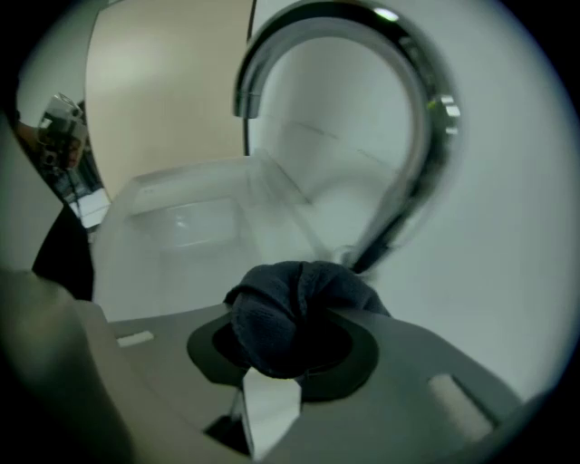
[request] Give me the direct distance from the spot at (182,252) to the spot at (379,130).
(a) 87 centimeters
(b) 47 centimeters
[reply] b
[request] Report the depth value at the spot at (379,130).
(a) 22 centimeters
(b) 11 centimeters
(c) 5 centimeters
[reply] b
[request] I'm wondering how far the spot at (173,305) is from the spot at (285,142).
(a) 48 centimeters
(b) 82 centimeters
[reply] a
[request] What's the range from the camera to the spot at (236,217)?
(a) 35 centimeters
(b) 23 centimeters
(c) 52 centimeters
[reply] a
[request] Could you tell me how far apart the spot at (301,134) and the spot at (236,217) really are?
(a) 25 centimeters
(b) 17 centimeters
[reply] a
[request] Depth to the spot at (173,305), please.
(a) 25 centimeters
(b) 43 centimeters
[reply] a
[request] Estimate the depth separation of the spot at (285,142) relative to the spot at (301,134).
(a) 3 centimeters
(b) 7 centimeters
[reply] b
